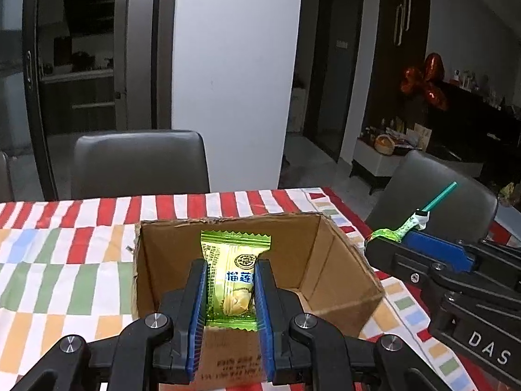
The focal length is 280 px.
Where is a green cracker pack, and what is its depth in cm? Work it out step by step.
Position in the image: (232, 253)
Endpoints: (225, 327), (236, 232)
Apparent size = sqrt((236 - 225)^2 + (327 - 232)^2) = 96 px
True size ≈ 4.2 cm
Distance = focal length * true size / apparent size = 280 * 4.2 / 96 = 12.2 cm
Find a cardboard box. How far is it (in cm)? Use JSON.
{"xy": [314, 261], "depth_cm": 37.9}
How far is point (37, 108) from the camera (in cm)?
121.4
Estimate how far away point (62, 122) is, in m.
2.953
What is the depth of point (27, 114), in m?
1.210
